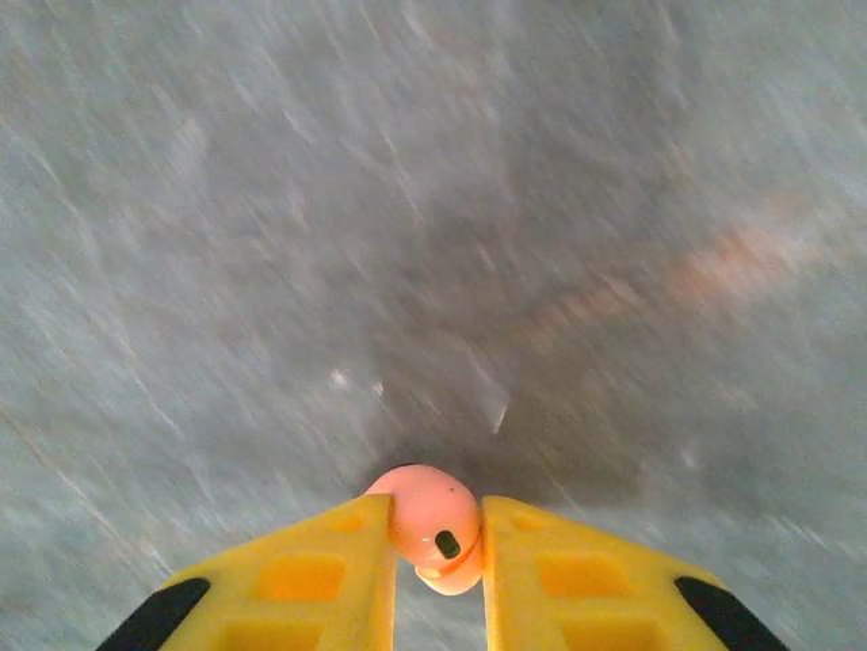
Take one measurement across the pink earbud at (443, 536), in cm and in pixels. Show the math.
Actual size ≈ 2.5 cm
Edge pixels: (402, 466), (473, 586)
Apparent size = √((473 - 402)² + (586 - 466)²) = 139 px
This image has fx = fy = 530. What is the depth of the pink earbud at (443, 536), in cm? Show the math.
Depth = focal length × actual size / apparent size = 530 × 2.5 / 139 = 9.5 cm
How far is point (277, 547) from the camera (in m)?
0.072
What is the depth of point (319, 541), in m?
0.073
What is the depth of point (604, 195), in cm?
7.2
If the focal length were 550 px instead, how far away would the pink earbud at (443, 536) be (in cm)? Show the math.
Depth = focal length × actual size / apparent size = 550 × 2.5 / 139 = 9.9 cm
